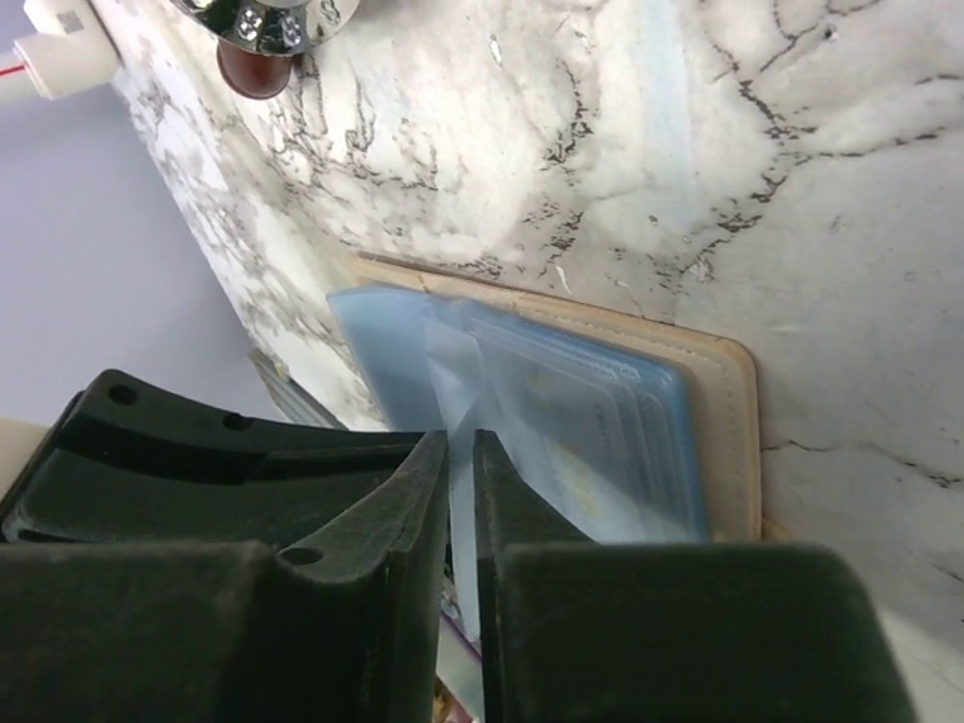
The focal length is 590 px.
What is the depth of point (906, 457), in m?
0.085
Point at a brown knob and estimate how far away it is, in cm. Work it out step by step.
Position in the image: (256, 76)
Opposite edges: (219, 65), (288, 82)
Size in pixels = √((288 - 219)² + (82 - 65)²) = 71 px
Real size ≈ 1.9 cm
Depth = focal length × real size / size in pixels = 590 × 1.9 / 71 = 15.8 cm
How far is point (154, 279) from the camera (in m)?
0.558
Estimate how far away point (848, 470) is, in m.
0.094
